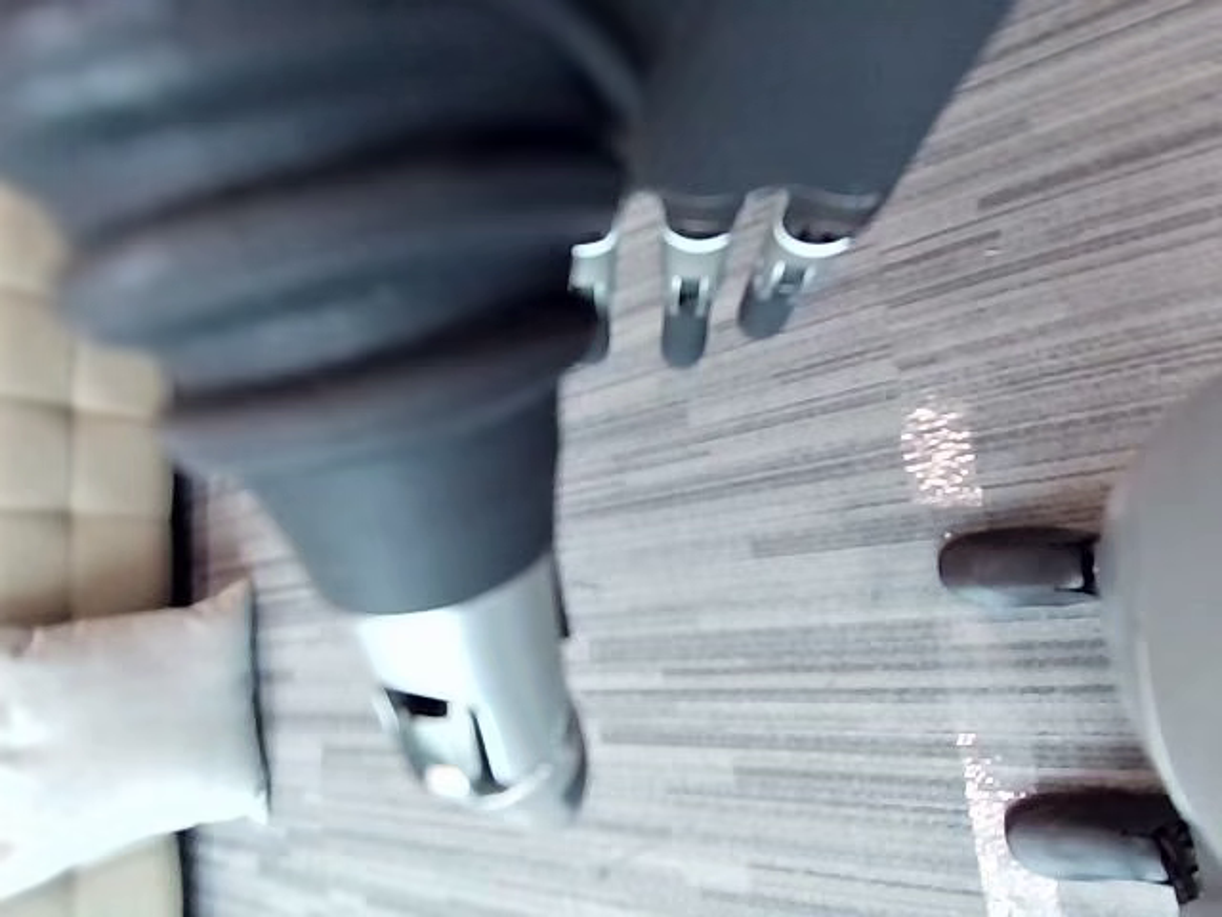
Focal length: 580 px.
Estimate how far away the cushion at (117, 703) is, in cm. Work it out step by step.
Real span: about 35.8 cm
Edge pixels: (102, 618), (143, 838)
Apparent span = sqrt((143 - 102)^2 + (838 - 618)^2) = 224 px
Distance = focal length * real span / apparent span = 580 * 35.8 / 224 = 92.7 cm
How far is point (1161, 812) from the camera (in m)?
0.44
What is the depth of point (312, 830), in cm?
91.2
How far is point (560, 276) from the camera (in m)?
0.06
